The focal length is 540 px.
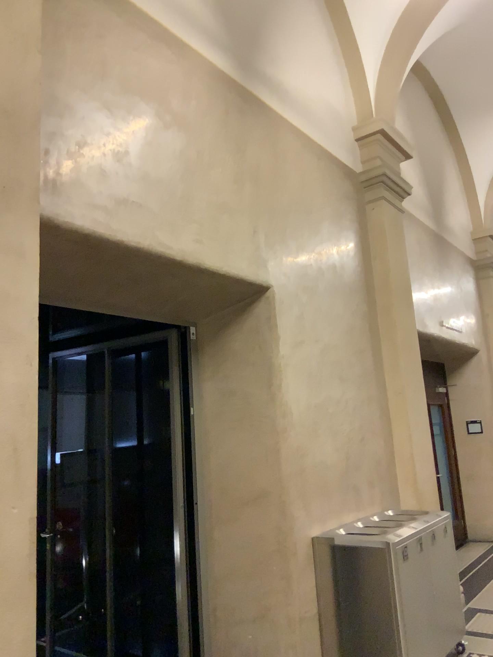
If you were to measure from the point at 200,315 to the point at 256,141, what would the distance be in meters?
1.38

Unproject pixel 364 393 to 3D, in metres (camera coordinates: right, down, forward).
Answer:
(1.06, 0.63, 4.84)

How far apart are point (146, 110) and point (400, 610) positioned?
3.38 metres

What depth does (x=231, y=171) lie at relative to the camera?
3719 millimetres

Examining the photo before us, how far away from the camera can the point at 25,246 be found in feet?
6.97

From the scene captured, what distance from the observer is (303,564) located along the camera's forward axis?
3479 mm

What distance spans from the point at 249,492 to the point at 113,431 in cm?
122

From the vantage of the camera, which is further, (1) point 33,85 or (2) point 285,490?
(2) point 285,490

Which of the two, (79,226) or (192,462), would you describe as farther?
(192,462)

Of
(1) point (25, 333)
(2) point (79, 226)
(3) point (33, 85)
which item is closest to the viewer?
(1) point (25, 333)

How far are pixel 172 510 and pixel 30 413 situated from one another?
6.71ft

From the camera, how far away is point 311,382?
4.07 meters

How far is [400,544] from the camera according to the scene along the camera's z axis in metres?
3.51

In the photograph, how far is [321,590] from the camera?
3.49 meters

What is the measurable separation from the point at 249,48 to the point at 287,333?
7.33ft

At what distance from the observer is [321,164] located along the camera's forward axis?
4.92 m

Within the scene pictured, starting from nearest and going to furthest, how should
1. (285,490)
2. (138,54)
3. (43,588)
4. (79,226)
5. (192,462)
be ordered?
(79,226)
(138,54)
(285,490)
(192,462)
(43,588)

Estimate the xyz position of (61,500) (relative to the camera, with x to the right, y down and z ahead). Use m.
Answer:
(-1.51, 1.47, 4.47)

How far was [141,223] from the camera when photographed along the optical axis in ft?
9.62

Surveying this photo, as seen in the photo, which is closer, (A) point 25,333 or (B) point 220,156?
(A) point 25,333

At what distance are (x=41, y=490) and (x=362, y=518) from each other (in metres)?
2.59

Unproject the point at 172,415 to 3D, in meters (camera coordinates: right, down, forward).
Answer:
(-0.53, 0.68, 3.91)

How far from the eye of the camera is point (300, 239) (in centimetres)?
433
